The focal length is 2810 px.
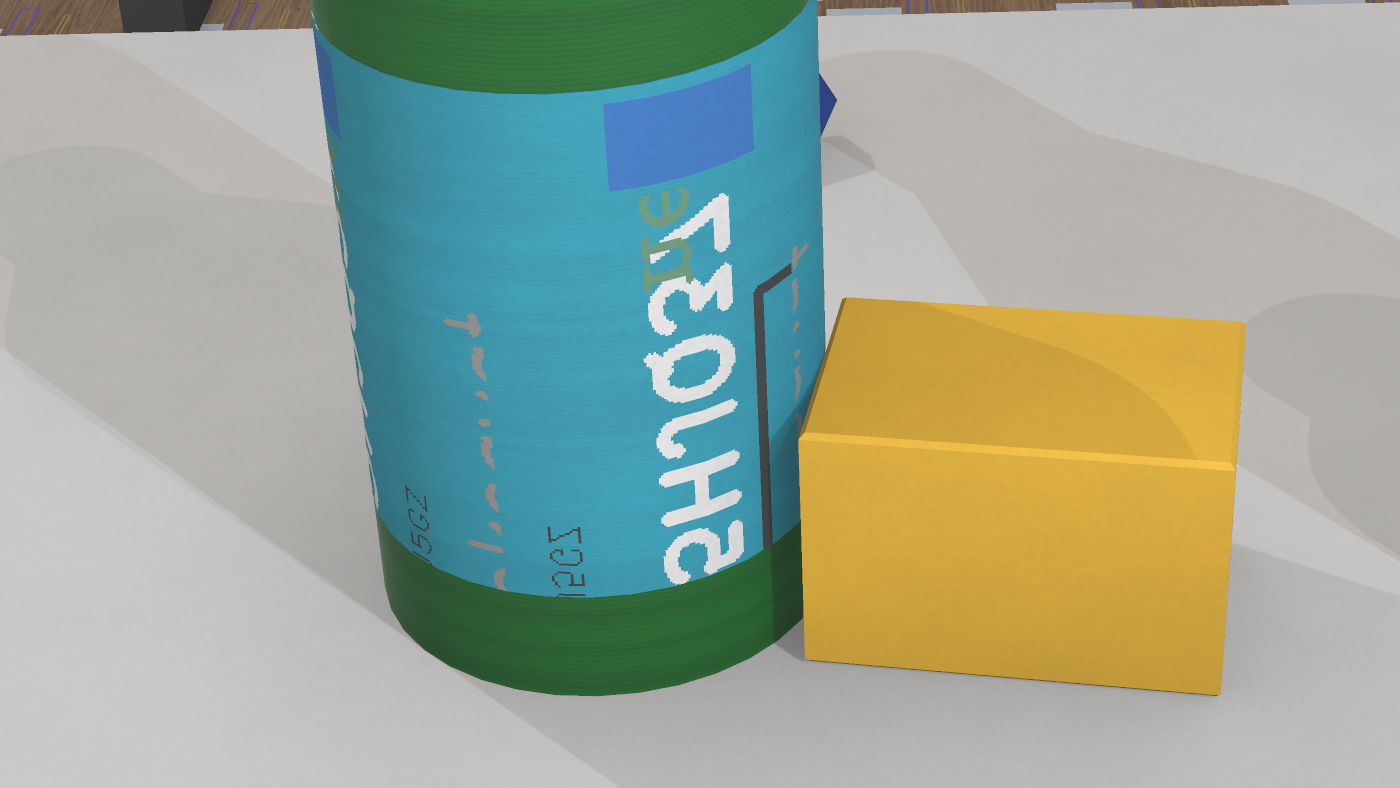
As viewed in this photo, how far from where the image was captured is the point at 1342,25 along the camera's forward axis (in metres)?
0.50

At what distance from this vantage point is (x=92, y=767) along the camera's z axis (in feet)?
1.10

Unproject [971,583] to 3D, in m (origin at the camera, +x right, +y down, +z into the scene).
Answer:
(0.033, 0.023, 0.336)

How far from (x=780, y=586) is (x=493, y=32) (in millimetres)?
86

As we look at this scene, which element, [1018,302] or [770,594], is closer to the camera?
[770,594]

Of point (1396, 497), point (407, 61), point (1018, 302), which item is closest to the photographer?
point (407, 61)

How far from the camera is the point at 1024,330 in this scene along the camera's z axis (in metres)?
0.35

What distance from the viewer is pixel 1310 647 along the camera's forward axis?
0.35 m

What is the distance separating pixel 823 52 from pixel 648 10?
0.665 ft

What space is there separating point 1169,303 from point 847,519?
4.04 inches

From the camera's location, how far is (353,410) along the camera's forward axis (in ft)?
1.32

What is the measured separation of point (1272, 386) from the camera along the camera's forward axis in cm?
39.7

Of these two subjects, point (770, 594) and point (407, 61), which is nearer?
point (407, 61)

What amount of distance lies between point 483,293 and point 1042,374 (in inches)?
2.76

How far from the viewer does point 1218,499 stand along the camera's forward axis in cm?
32.3

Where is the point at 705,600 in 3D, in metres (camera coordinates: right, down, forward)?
(0.001, 0.025, 0.340)

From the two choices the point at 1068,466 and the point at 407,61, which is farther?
the point at 1068,466

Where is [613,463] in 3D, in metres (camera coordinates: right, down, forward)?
(-0.010, 0.008, 0.326)

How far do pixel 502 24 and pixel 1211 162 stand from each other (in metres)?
0.19

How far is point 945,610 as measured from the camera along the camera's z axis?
339mm

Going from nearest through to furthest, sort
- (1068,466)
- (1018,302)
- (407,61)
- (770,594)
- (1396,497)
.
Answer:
(407,61)
(1068,466)
(770,594)
(1396,497)
(1018,302)

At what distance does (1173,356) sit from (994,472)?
0.099 feet

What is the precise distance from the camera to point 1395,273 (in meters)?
0.42
